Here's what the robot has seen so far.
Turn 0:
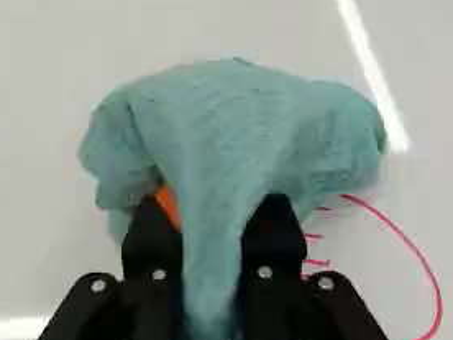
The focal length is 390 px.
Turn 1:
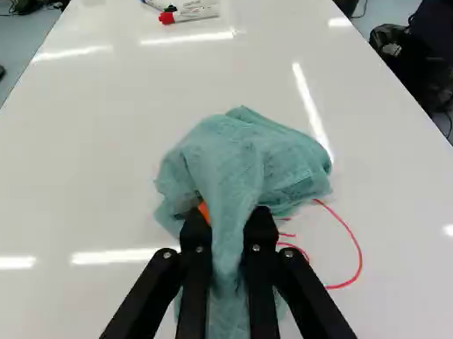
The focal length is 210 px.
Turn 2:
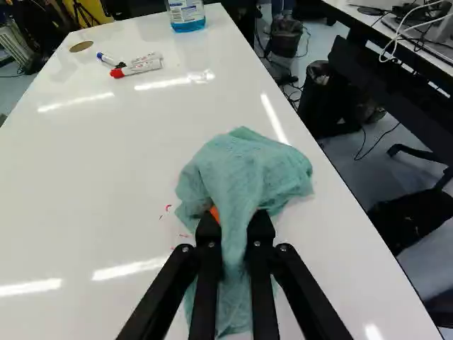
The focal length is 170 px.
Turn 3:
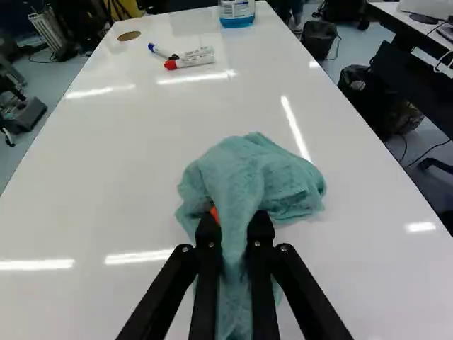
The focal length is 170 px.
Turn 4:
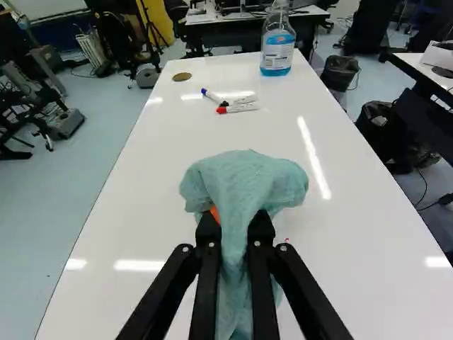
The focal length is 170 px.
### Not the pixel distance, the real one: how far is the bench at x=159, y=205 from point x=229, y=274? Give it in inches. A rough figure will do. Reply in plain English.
The actual distance between the bench at x=159, y=205 and point x=229, y=274 is close to 10 inches.

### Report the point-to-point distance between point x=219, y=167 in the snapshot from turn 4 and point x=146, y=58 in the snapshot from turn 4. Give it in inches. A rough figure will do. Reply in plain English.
Taking depth into account, point x=219, y=167 in the snapshot from turn 4 and point x=146, y=58 in the snapshot from turn 4 are 117 inches apart.

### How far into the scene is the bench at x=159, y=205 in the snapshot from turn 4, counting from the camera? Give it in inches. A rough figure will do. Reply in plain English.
Judging by eye, the bench at x=159, y=205 in the snapshot from turn 4 is 13 inches from the camera.

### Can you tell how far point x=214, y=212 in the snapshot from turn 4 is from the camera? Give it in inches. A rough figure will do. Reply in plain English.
From where the picture was taken, point x=214, y=212 in the snapshot from turn 4 is about 6 inches away.

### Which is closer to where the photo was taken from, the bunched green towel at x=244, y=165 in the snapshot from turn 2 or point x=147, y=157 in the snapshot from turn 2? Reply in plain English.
Between the bunched green towel at x=244, y=165 in the snapshot from turn 2 and point x=147, y=157 in the snapshot from turn 2, the lens is nearest to the bunched green towel at x=244, y=165 in the snapshot from turn 2.

